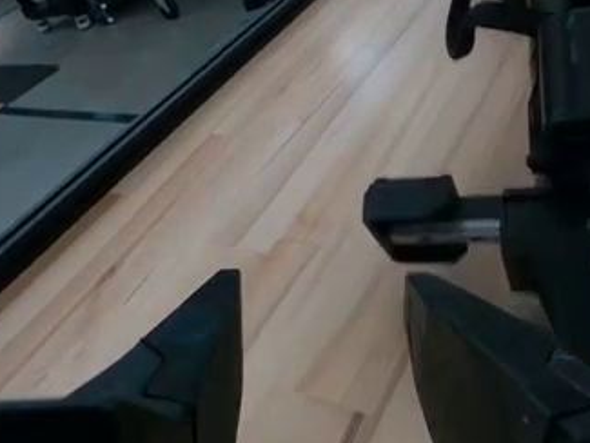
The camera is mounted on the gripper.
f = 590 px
Answer this for the image: the spot at (231, 88) closer to the camera than the spot at (127, 37)?
yes

Camera-wise, the spot at (285, 256) or the spot at (26, 180), which is closer? Answer in a sentence.
The spot at (285, 256) is in front.

Report the depth value at the spot at (140, 351). Tell me briefly.
0.073 m from the camera.

